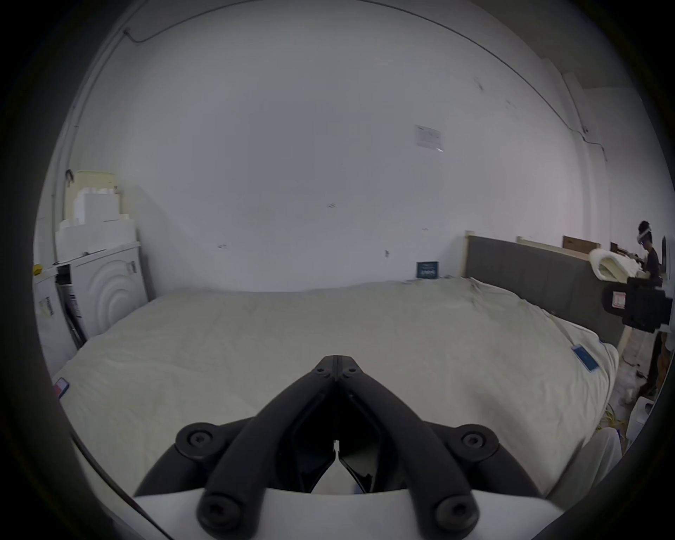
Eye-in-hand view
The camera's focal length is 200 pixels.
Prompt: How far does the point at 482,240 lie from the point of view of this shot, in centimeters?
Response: About 102.3 cm

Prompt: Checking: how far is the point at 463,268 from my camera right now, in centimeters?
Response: About 122.9 cm

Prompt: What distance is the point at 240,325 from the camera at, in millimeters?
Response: About 673 mm

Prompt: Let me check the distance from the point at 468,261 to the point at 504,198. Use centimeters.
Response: About 80.1 cm

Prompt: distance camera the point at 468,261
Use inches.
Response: About 45.7 in

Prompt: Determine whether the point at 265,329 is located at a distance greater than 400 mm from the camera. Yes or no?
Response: Yes

